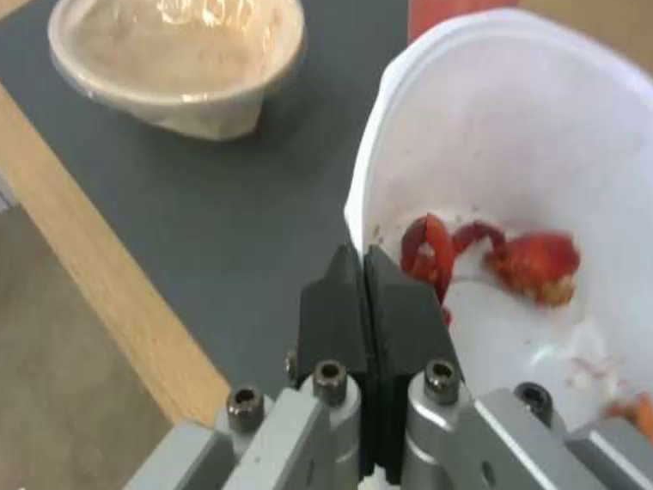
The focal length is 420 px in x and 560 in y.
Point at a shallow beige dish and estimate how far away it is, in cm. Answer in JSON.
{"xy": [179, 45], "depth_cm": 38.1}
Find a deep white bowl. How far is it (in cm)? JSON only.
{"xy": [599, 183], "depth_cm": 20.9}
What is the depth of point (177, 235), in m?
0.326
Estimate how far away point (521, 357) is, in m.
0.232
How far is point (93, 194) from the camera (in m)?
0.347
